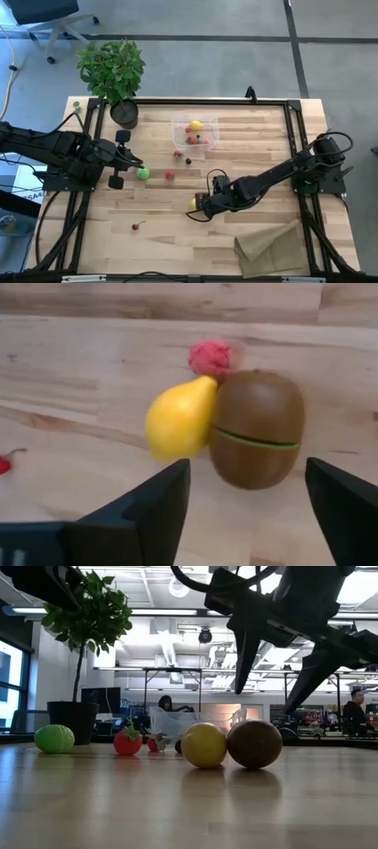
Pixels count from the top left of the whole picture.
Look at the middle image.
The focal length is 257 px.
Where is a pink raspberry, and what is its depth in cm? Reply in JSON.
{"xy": [209, 357], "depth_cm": 15.0}
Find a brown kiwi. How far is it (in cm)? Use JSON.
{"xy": [255, 428], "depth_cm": 12.4}
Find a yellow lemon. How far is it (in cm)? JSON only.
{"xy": [180, 418], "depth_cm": 14.8}
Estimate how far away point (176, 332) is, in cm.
17.7
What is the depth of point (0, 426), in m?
0.269
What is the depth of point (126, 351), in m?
0.194
